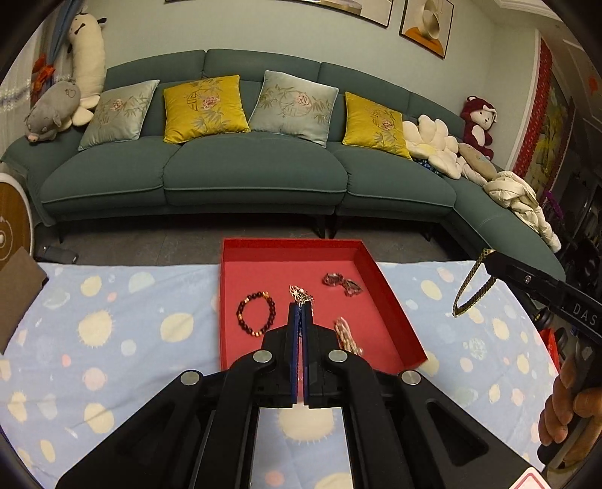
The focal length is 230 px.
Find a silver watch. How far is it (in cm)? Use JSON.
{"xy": [342, 284], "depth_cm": 38.0}
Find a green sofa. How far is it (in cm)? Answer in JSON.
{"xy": [244, 181], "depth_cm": 76.9}
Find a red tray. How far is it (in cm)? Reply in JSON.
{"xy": [391, 297], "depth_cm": 32.3}
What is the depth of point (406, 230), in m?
1.36
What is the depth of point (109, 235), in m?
0.86
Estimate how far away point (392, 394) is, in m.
0.06
